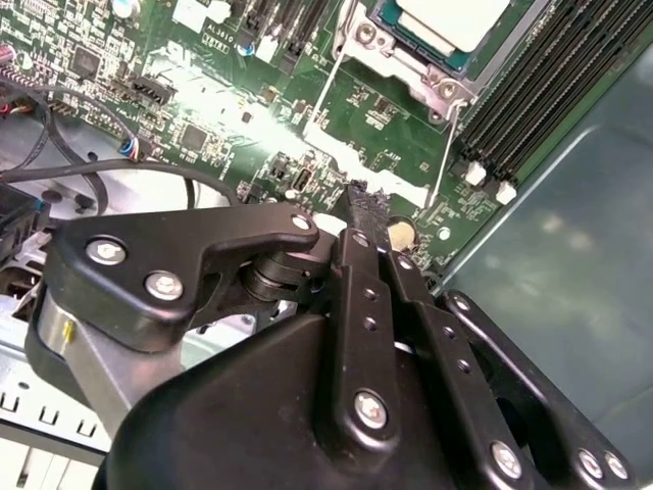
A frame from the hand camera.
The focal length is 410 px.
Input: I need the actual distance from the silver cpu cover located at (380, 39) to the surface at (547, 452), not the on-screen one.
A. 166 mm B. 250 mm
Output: A
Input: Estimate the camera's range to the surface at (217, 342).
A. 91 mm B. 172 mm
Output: B
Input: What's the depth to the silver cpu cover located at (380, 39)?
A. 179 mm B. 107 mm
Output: A
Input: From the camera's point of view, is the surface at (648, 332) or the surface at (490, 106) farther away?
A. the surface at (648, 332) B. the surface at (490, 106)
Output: A
